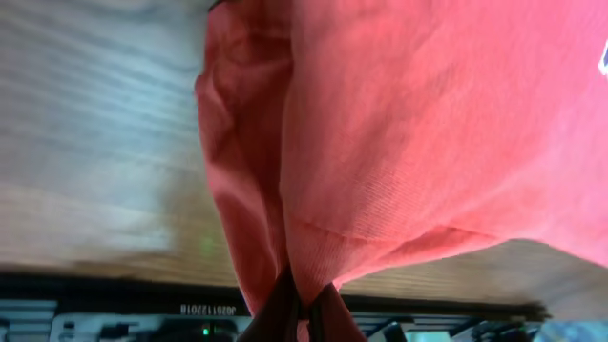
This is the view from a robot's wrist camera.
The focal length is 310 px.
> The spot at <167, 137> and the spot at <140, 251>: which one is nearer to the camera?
the spot at <167, 137>
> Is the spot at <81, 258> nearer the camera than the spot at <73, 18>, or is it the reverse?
the spot at <73, 18>
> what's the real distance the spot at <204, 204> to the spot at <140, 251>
66 mm
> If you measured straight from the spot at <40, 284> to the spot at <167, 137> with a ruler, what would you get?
152 mm
